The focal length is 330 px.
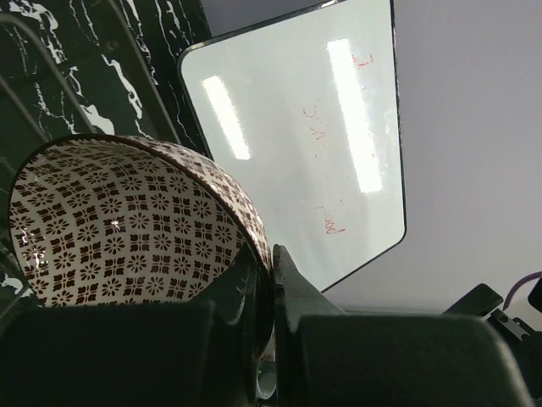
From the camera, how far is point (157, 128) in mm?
331

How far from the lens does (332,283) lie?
0.57m

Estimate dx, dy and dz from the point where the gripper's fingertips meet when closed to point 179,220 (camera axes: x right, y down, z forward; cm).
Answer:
(-4.7, -1.2, 2.3)

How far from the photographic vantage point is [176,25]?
0.37 meters

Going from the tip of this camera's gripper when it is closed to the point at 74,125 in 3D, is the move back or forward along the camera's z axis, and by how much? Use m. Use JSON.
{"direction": "forward", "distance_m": 0.091}

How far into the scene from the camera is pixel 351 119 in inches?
18.14

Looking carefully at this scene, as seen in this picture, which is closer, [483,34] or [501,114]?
[483,34]

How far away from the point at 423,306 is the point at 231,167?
2.025 feet

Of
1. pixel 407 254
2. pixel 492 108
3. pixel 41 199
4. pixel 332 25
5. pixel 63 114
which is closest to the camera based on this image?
pixel 41 199

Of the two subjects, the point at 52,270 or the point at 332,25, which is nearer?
the point at 52,270

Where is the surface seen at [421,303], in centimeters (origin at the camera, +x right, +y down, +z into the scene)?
(34.8, 22.5, 76.7)

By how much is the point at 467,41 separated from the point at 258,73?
293 mm

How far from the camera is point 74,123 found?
24.0 centimetres

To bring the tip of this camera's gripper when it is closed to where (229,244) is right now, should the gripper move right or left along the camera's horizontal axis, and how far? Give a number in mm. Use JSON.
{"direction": "left", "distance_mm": 20}

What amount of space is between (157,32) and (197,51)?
0.04 meters

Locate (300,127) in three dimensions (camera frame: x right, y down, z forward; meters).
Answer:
(0.036, -0.102, 0.428)

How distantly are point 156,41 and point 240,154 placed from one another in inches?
5.87

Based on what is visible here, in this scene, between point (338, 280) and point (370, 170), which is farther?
point (338, 280)

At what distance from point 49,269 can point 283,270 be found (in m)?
0.12

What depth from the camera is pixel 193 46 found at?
0.34 meters

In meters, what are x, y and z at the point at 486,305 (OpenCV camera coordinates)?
(0.188, 0.087, 0.286)

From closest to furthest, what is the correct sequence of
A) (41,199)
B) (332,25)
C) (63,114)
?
(41,199)
(63,114)
(332,25)

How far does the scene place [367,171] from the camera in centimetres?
51.0

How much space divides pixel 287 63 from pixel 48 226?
31.9 cm

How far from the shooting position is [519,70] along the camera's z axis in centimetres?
44.8

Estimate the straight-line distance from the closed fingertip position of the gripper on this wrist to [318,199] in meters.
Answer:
0.34

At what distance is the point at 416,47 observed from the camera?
0.46 m
